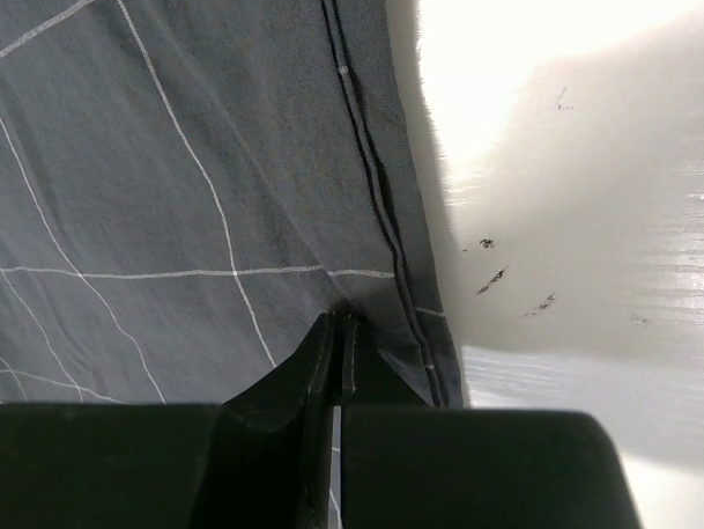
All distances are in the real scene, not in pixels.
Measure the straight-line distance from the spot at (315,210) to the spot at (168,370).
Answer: About 14.4 cm.
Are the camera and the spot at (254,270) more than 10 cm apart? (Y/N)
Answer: Y
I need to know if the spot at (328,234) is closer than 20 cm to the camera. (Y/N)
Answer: Y
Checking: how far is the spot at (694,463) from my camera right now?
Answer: 11.3 cm or so.
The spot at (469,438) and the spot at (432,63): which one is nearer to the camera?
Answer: The spot at (469,438), I think.
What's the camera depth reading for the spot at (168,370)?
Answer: 22.4 cm.
